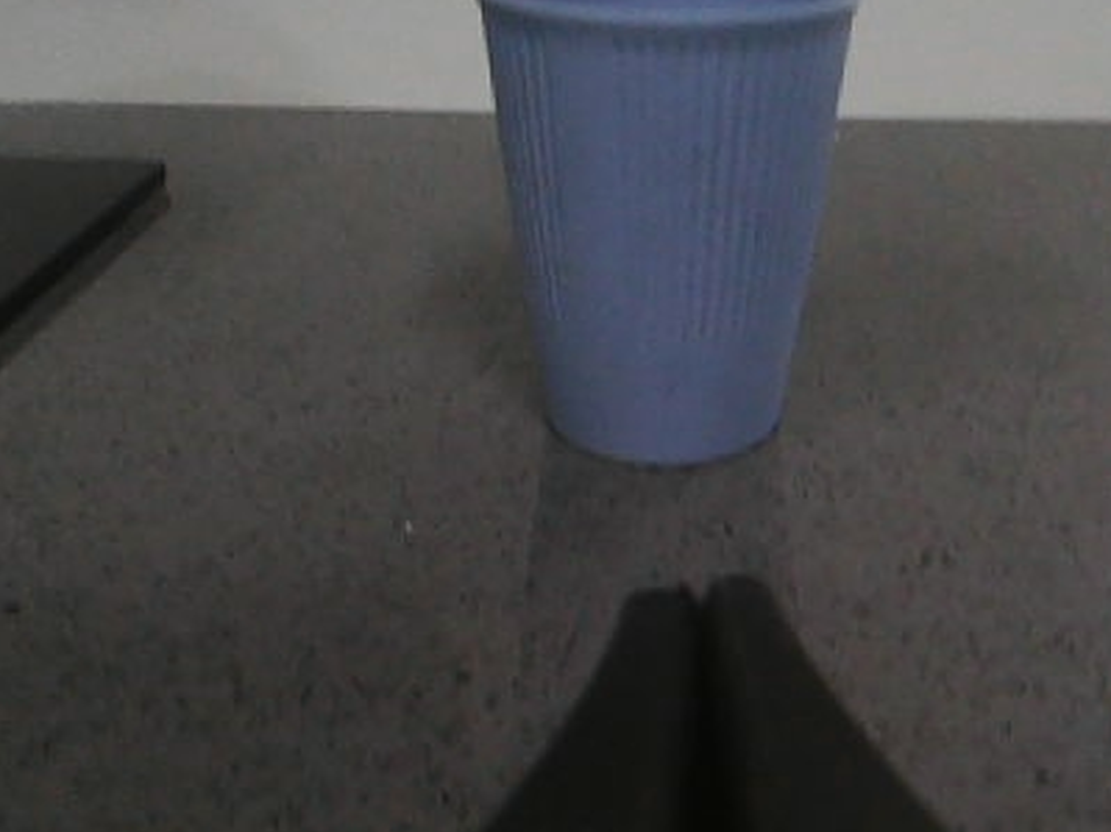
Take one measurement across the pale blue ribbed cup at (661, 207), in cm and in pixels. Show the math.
True size ≈ 6.5 cm
Edges: (513, 207), (822, 207)
Size in the image = 822 − 513 = 309 px
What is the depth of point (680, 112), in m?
0.250
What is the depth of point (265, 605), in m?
0.256
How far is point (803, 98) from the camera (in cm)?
26.1
